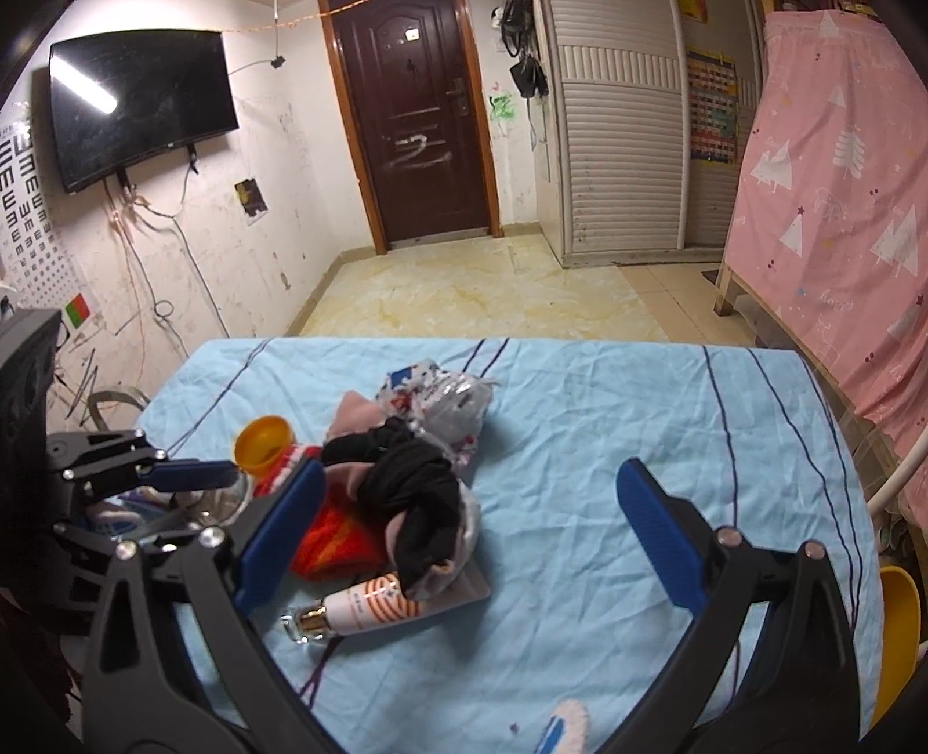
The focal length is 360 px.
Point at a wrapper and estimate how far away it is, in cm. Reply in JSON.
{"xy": [447, 401], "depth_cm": 18.0}
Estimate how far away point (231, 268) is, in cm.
122.5
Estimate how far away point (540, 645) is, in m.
0.105
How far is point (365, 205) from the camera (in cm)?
218.4
